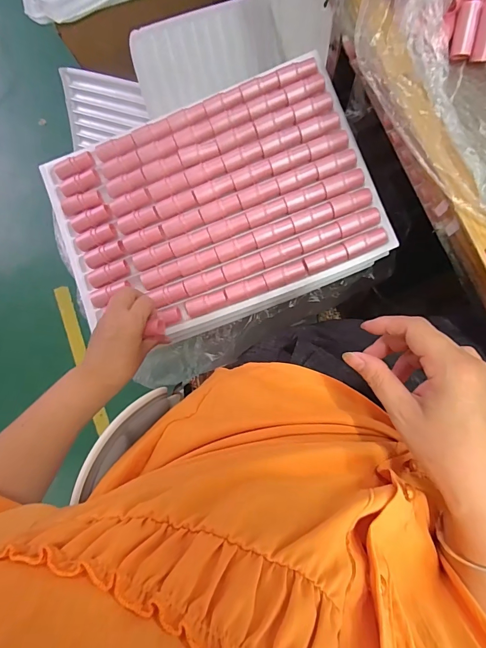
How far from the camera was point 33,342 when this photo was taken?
1.243 metres

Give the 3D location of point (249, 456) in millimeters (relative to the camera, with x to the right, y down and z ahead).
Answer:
(5, 89, 241)

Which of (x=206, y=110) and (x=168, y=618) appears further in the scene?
(x=206, y=110)

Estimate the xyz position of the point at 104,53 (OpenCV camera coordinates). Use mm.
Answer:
(-363, -707, 939)

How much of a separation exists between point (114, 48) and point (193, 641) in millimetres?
1202

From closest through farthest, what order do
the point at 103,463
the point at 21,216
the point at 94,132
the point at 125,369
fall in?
the point at 103,463
the point at 125,369
the point at 94,132
the point at 21,216

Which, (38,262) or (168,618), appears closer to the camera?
(168,618)

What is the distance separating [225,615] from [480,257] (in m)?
0.374

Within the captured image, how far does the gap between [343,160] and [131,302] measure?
0.344 m

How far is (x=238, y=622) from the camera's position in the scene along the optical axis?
5.35 inches

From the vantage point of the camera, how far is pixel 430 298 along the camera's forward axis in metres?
0.938

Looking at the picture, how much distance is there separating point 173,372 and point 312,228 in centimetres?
36.1

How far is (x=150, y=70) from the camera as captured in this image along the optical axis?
750 mm

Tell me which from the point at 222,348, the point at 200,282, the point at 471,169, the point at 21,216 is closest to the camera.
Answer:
the point at 471,169

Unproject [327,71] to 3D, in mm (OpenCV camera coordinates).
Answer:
(122, -366, 521)

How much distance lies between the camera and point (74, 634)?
4.64 inches

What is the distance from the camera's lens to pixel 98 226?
1.737ft

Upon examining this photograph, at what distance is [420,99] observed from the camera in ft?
1.176

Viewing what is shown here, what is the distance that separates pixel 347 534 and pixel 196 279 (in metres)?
0.379

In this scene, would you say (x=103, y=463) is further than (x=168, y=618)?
Yes

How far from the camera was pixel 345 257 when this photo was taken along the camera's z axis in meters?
0.491

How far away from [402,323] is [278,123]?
1.256ft

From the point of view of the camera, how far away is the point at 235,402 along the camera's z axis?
351 millimetres
